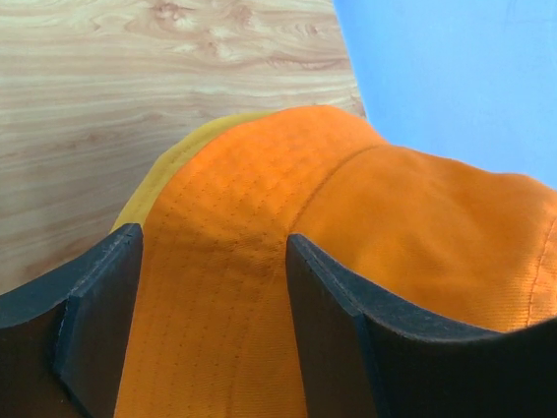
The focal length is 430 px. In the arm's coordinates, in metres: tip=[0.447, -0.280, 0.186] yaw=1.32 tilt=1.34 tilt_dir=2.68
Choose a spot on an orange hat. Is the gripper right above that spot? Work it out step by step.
Orange hat: pixel (252, 197)
Where the gripper would land: (202, 241)
Offset right in the picture ≈ 0.016 m
Offset up in the picture ≈ 0.019 m
Picture right, in the arm's axes = (cos(yaw), sin(yaw)) = (cos(1.32), sin(1.32)) = (0.248, 0.969)
Picture up, in the arm's axes = (-sin(yaw), cos(yaw)) = (-0.969, 0.248)
Move = offset right × picture right + offset up × picture up = 0.016 × (0.248, 0.969) + 0.019 × (-0.969, 0.248) = (-0.014, 0.020) m
New position = tip + move = (0.447, -0.280) + (-0.014, 0.020) = (0.433, -0.260) m
Distance to move = √((-0.014)² + 0.020²) = 0.024 m
Lined up (within 0.02 m)? 0.024 ≥ 0.02, so no
